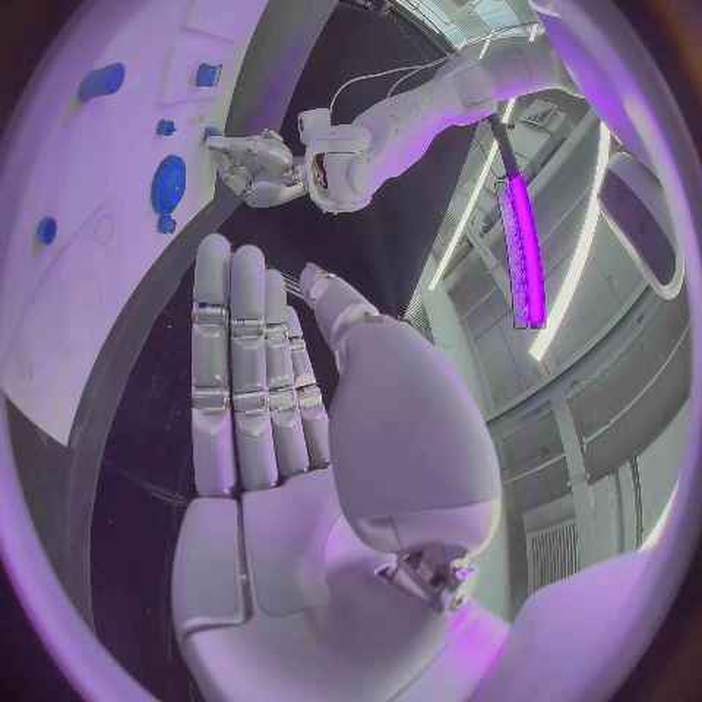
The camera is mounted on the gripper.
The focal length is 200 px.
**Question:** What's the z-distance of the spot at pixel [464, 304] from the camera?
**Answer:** Measured from the camera, the spot at pixel [464, 304] is 2.70 meters away.

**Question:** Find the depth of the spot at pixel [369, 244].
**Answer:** The spot at pixel [369, 244] appears at a camera distance of 1.15 meters.

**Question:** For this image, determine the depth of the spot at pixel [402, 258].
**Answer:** Looking through the camera, the spot at pixel [402, 258] is about 1.26 meters away.

